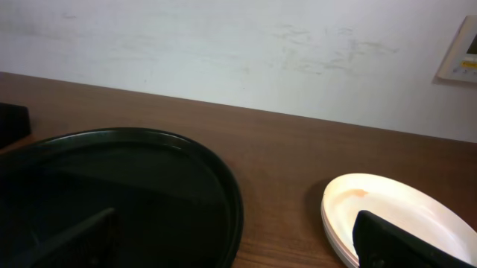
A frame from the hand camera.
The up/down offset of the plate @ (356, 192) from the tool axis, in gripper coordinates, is 15.3cm down.
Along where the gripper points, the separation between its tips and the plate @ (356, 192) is 21.3cm.
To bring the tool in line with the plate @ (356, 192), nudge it right.
